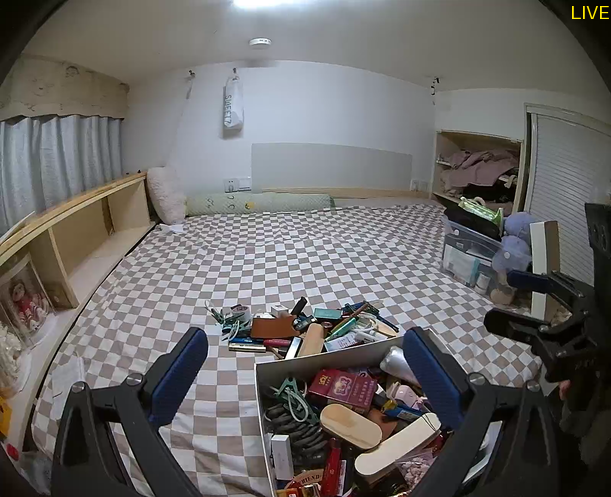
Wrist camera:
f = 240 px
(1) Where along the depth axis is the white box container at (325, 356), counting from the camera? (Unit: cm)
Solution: About 32.4 centimetres.
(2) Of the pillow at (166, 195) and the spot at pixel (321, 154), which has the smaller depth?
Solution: The pillow at (166, 195).
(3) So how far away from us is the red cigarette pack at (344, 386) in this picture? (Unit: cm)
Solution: About 29.4 centimetres.
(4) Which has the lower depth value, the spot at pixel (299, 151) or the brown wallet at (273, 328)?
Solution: The brown wallet at (273, 328).
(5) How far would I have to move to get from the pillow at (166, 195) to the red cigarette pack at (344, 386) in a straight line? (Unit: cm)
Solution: About 115.5 centimetres.
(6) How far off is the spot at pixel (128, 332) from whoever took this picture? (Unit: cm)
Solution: About 43.9 centimetres.
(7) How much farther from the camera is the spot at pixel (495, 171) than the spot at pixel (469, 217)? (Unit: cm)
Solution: About 38.6 centimetres.
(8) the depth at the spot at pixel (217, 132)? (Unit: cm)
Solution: About 119.0 centimetres.
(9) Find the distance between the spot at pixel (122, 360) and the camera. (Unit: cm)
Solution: About 36.0 centimetres.
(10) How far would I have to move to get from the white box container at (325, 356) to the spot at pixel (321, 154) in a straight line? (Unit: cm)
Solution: About 135.4 centimetres.
